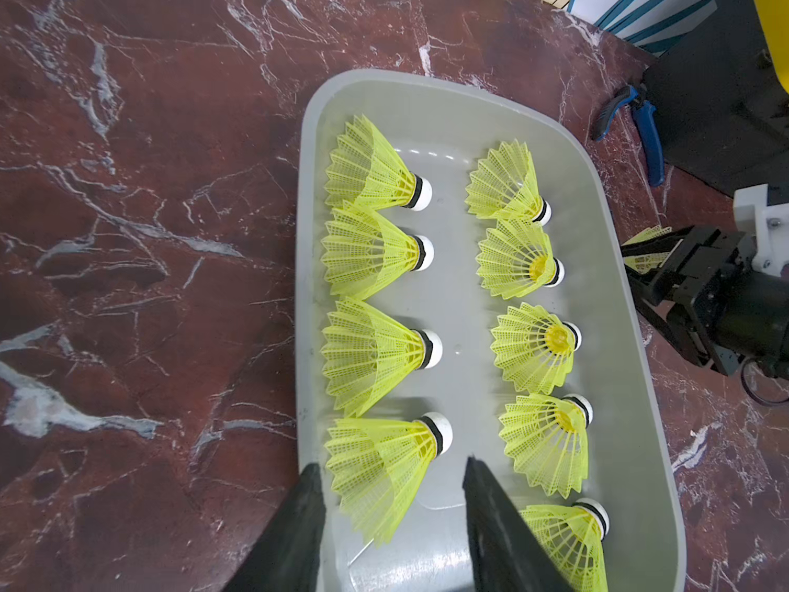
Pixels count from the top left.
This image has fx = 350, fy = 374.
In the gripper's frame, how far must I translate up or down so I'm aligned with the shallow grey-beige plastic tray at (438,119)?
66 mm up.
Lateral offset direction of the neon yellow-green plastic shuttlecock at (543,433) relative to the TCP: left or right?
Right.
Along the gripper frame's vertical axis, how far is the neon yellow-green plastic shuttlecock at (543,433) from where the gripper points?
135 mm down.
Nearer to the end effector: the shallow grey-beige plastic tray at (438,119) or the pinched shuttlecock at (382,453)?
The pinched shuttlecock.
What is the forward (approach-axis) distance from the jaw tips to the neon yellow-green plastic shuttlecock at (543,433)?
128 mm.
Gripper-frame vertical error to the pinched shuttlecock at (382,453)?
70 mm down.
